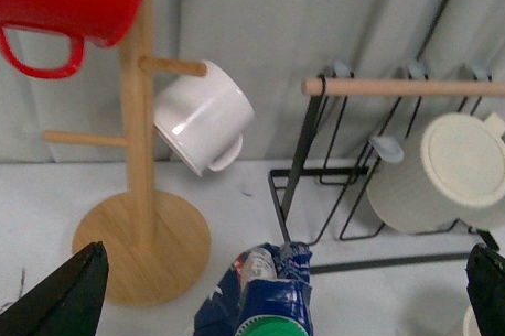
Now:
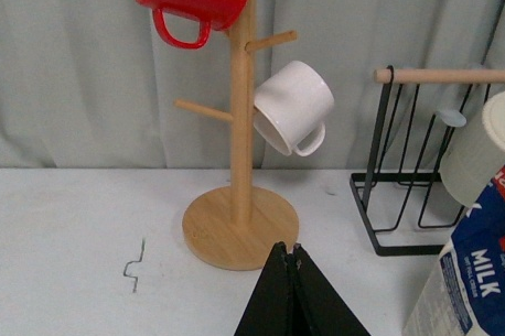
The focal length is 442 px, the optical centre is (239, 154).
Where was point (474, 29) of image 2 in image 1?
[415, 22]
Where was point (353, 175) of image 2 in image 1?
[273, 172]
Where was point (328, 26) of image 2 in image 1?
[249, 16]
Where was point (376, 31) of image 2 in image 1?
[306, 21]
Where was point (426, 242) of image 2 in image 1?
[345, 257]
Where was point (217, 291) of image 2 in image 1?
out of view
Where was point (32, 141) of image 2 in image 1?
out of view
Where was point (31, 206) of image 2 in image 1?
out of view
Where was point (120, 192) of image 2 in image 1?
out of view
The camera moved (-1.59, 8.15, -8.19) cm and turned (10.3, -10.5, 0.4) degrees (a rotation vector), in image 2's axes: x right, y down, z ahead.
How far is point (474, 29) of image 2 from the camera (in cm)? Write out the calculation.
Match in image 1: (415, 22)
Lens distortion: small
Without the rotation = (415, 22) rotated by (-10.3, 10.5, -0.4) degrees = (507, 95)
Disparity in y = 95 − 29 = 66 px
Pixels from centre = 95 − 154 = -59 px
Depth = (focal length × move down − pixels from centre × move ahead) / disparity = (442 × 8.15 − (-59) × (-8.19)) / 66 = (3602.3 − 483.21) / 66 = 3119.09 / 66 = 47.3 cm
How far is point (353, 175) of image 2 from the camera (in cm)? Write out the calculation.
Match in image 1: (273, 172)
Lens distortion: small
Without the rotation = (273, 172) rotated by (-10.3, 10.5, -0.4) degrees = (359, 255)
Disparity in y = 255 − 175 = 80 px
Pixels from centre = 255 − 154 = 101 px
Depth = (focal length × move down − pixels from centre × move ahead) / disparity = (442 × 8.15 − 101 × (-8.19)) / 80 = (3602.3 − (-827.19)) / 80 = 4429.49 / 80 = 55.4 cm
